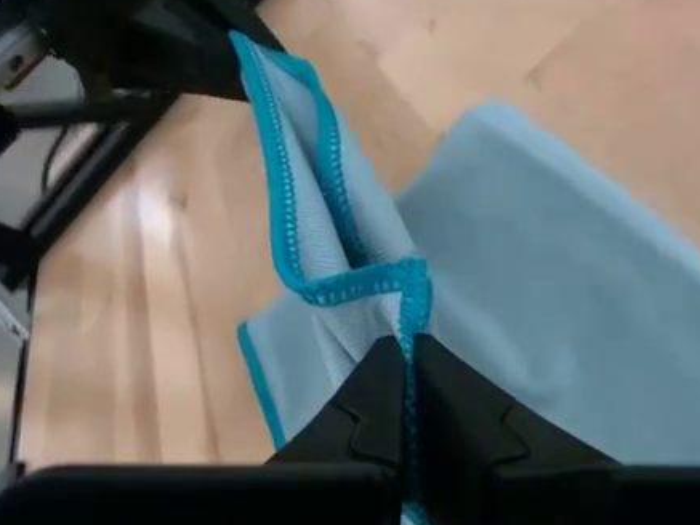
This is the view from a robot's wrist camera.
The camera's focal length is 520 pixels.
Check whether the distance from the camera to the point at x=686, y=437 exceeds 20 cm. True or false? False
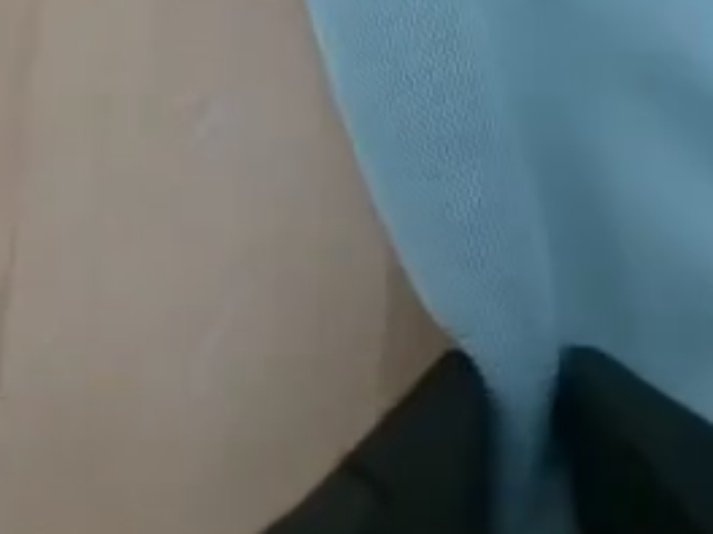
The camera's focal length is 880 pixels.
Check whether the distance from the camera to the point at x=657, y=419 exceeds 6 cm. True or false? True
